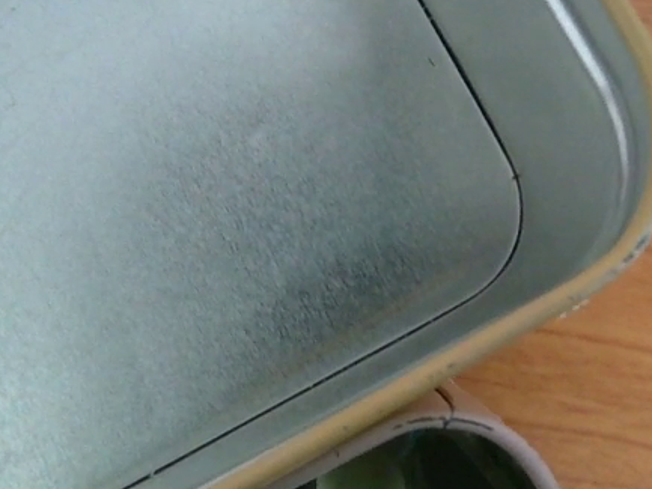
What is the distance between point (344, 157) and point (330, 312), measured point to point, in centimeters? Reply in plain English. The distance of point (344, 157) from point (330, 312) is about 3.0 centimeters.
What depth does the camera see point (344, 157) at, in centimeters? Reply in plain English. The z-distance from the camera to point (344, 157) is 11.5 centimeters.
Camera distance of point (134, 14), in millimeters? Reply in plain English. Looking through the camera, point (134, 14) is about 120 millimeters away.
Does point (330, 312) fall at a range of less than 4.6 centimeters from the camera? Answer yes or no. No.
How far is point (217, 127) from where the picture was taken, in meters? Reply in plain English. From where the picture was taken, point (217, 127) is about 0.117 meters away.
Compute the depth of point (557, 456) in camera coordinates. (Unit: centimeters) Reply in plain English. The distance from the camera to point (557, 456) is 10.9 centimeters.
